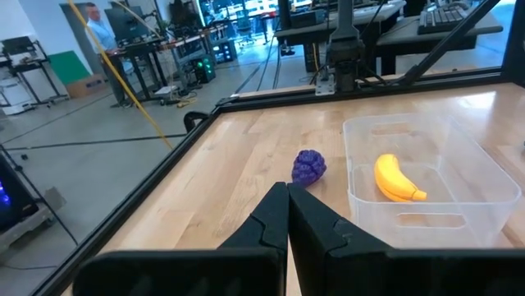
(1) In the left-right direction, how far is the container seen at (422, 139) from the fingers (inches)? Reply in plain English.
Solution: Best guess: 9 inches right.
(2) How far must the arm move sideways so the gripper is aligned with the banana (inches)? Reply in plain English.
Solution: Roughly 6 inches right for the banana.
(3) Along the approach axis only, how far from the fingertips to the container seen at (422, 139) (inches)? Reply in plain English.
Solution: 11 inches forward.
(4) Measured only along the gripper's pointing direction, how far away from the fingertips is the banana (inches)? Reply in plain English.
Solution: About 7 inches.
